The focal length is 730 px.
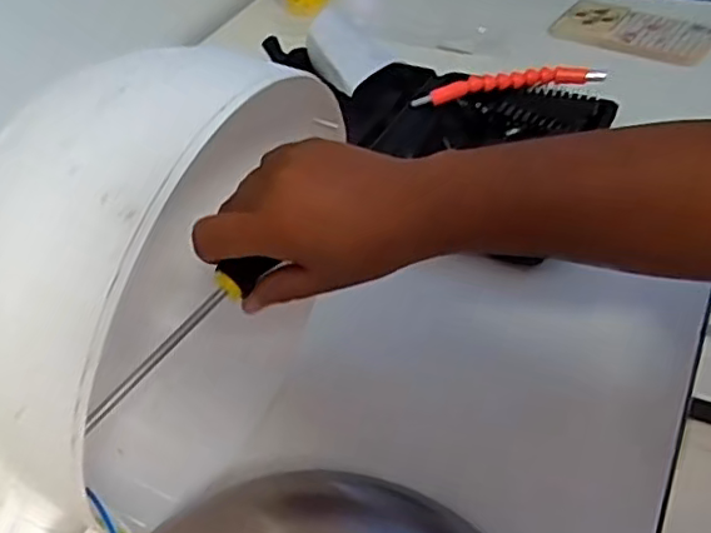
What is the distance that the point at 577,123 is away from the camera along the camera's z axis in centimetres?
65.5

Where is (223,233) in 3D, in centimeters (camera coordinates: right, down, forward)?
(-6.3, -1.6, 34.9)

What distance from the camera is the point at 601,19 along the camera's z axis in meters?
0.81

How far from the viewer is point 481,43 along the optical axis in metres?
0.83

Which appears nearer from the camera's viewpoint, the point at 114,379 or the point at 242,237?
the point at 242,237

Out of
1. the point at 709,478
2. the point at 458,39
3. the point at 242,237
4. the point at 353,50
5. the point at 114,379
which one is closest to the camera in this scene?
the point at 242,237

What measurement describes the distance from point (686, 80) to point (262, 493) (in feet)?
2.19

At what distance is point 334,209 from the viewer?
338 mm

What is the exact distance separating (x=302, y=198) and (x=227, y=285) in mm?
70

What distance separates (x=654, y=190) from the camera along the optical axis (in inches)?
13.99

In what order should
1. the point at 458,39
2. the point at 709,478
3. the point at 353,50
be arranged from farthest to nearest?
the point at 709,478, the point at 458,39, the point at 353,50

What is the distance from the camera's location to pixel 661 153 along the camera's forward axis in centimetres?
36.2

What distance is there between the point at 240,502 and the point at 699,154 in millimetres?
289

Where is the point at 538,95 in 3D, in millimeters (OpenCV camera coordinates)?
(171, -159, 678)

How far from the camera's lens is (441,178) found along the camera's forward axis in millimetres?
345

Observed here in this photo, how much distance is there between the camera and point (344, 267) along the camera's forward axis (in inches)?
14.18

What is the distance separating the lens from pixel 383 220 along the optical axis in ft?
1.12

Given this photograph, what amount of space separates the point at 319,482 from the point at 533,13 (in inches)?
26.91

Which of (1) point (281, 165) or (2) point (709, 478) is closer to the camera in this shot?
(1) point (281, 165)

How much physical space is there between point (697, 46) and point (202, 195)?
1.858 ft

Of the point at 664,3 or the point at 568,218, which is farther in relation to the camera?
the point at 664,3

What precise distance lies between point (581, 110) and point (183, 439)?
0.44m

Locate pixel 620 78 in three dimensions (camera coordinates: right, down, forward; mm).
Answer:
(284, -202, 780)
